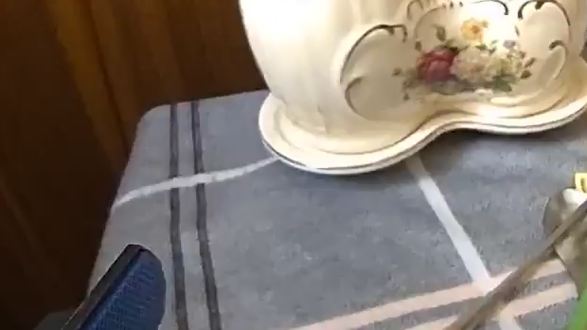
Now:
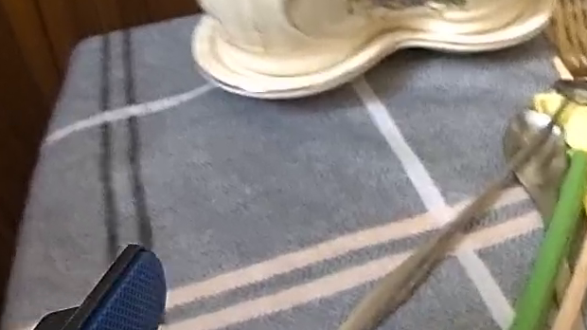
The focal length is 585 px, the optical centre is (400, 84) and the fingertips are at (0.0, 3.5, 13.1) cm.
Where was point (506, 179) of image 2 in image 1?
[545, 253]
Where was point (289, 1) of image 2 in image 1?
[349, 88]
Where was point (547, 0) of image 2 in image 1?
out of view
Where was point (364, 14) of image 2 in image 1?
[418, 100]
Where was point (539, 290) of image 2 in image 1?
out of view
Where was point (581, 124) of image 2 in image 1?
out of view
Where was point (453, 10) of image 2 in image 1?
[500, 96]
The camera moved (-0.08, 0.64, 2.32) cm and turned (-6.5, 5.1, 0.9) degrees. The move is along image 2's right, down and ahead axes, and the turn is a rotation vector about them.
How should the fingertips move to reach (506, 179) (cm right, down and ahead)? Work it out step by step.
In image 1: (545, 253)
Lens distortion: too large to triangulate
Depth ≈ 23.2 cm
Right of the camera = (x - centre x) · depth / focal length = (506 - 400) · 23.2 / 585 = 4.2 cm
Down from the camera = (y - centre y) · depth / focal length = (179 - 84) · 23.2 / 585 = 3.8 cm
Offset = (right, down, depth) - fingertips = (4.2, 3.8, 23.2) - (0.0, 3.5, 13.1) = (4.2, 0.3, 10.1) cm
Between the fingers? no
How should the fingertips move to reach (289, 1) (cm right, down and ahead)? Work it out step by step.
In image 1: (349, 88)
Lens distortion: too large to triangulate
Depth ≈ 22.6 cm
Right of the camera = (x - centre x) · depth / focal length = (289 - 400) · 22.6 / 585 = -4.3 cm
Down from the camera = (y - centre y) · depth / focal length = (1 - 84) · 22.6 / 585 = -3.2 cm
Offset = (right, down, depth) - fingertips = (-4.3, -3.2, 22.6) - (0.0, 3.5, 13.1) = (-4.3, -6.7, 9.5) cm
Between the fingers? no
